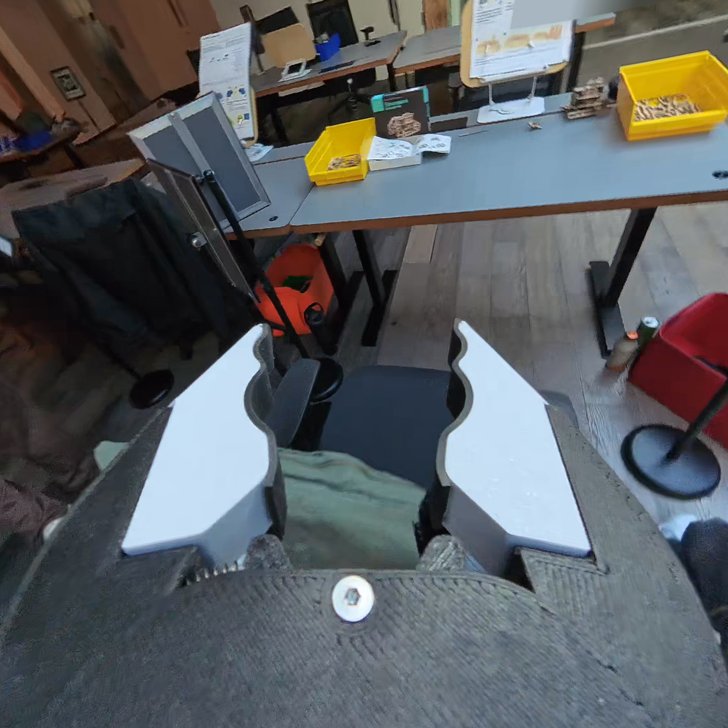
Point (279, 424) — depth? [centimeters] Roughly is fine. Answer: That's 80 cm.
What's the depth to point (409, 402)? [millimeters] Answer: Around 945 mm.
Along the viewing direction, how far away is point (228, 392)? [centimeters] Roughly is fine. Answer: Maybe 10 cm.
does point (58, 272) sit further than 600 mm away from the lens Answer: Yes
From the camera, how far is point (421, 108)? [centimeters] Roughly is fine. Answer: It's about 121 cm away.
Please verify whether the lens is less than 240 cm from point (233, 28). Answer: Yes
